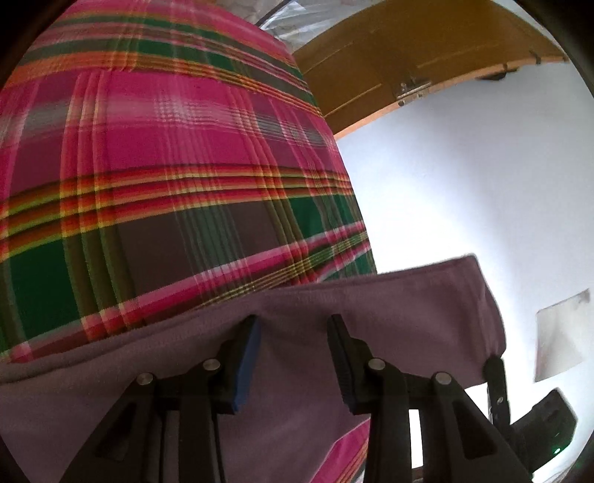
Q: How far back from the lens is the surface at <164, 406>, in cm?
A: roughly 6.2 cm
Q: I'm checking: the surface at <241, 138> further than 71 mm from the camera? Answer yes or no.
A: yes
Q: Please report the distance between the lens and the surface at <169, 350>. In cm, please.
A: roughly 9.2 cm
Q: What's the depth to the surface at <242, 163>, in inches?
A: roughly 6.3 in
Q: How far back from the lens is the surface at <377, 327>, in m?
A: roughly 0.137 m
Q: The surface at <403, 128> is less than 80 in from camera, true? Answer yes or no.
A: yes
